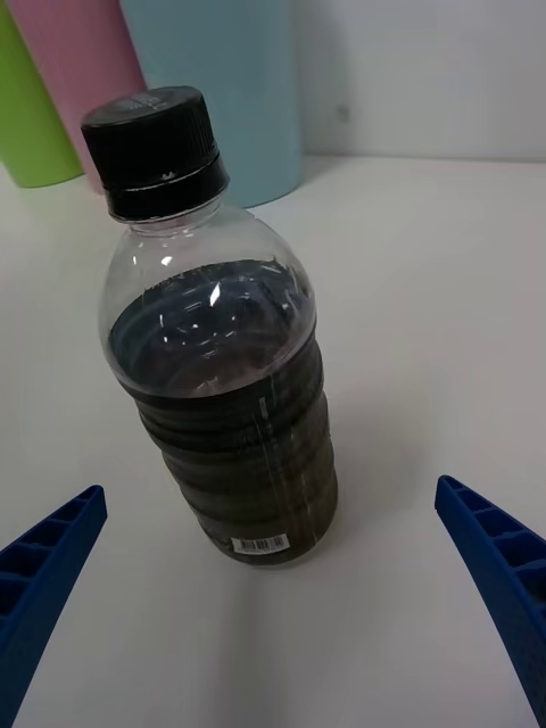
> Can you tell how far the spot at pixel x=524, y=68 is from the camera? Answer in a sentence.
I'd estimate 16.4 inches.
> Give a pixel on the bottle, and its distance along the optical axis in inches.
x=222, y=377, 4.8 inches
